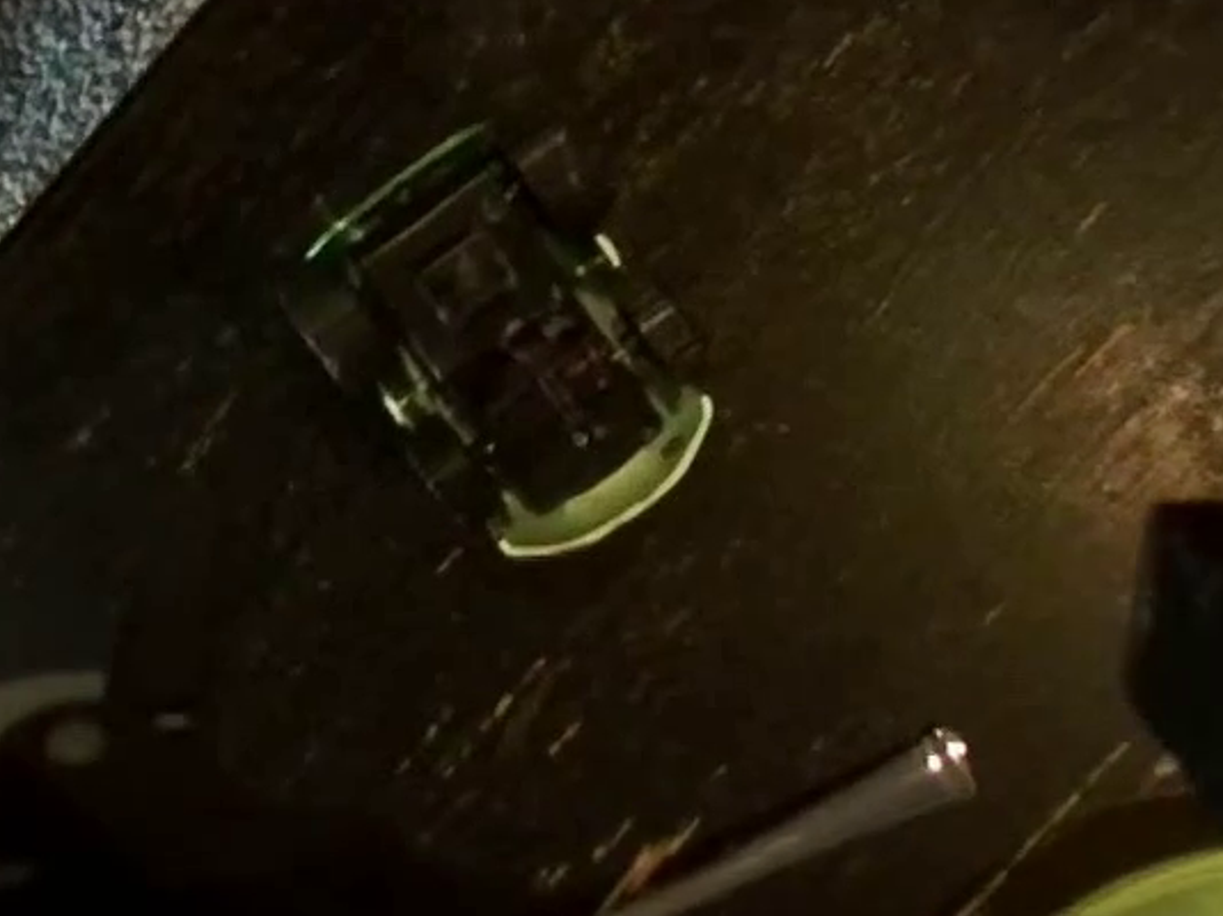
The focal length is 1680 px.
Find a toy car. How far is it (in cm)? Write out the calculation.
Location: (516, 360)
Edges: (367, 194), (647, 509)
Apparent size = √((647 - 367)² + (509 - 194)²) = 421 px
Real size ≈ 9.0 cm
Depth = focal length × real size / apparent size = 1680 × 9.0 / 421 = 35.9 cm
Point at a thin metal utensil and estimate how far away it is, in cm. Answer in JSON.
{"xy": [779, 848], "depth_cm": 38.8}
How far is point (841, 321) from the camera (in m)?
0.375
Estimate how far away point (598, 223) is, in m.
0.369
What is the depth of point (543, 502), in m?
0.360
